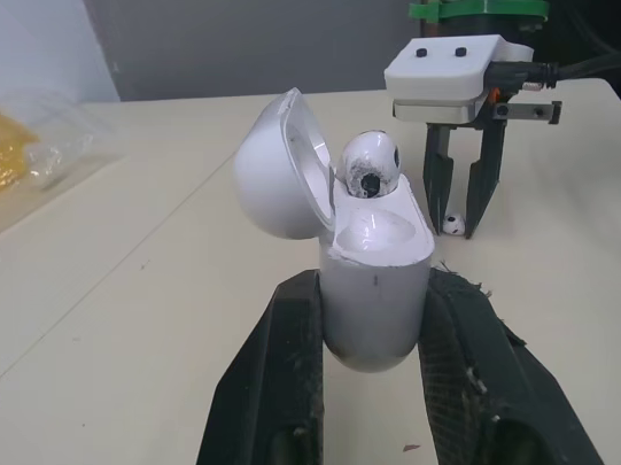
The case @ (x=374, y=279) lies at roughly 7 cm from the camera.
distance from the case @ (x=374, y=279) to pixel (x=60, y=364) is roughly 24 cm
The distance between the lens and pixel (x=249, y=173) is 7 cm.
Seen from the camera, pixel (x=60, y=364) lies at a depth of 25 cm.
Pixel (x=375, y=297) lies at a distance from pixel (x=6, y=196) of about 50 cm.
Comparing pixel (x=437, y=133) with pixel (x=375, y=297), the object at greater depth is pixel (x=437, y=133).
